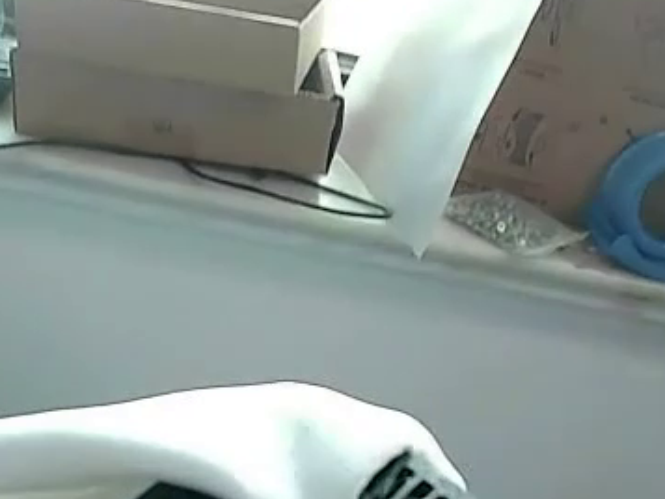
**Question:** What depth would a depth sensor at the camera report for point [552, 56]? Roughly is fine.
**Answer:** Maybe 51 cm.

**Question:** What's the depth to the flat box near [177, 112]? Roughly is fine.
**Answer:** 51 cm.

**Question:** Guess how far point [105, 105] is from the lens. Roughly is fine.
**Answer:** I'd estimate 51 cm.

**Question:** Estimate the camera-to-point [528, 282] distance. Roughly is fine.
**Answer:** 52 cm from the camera.

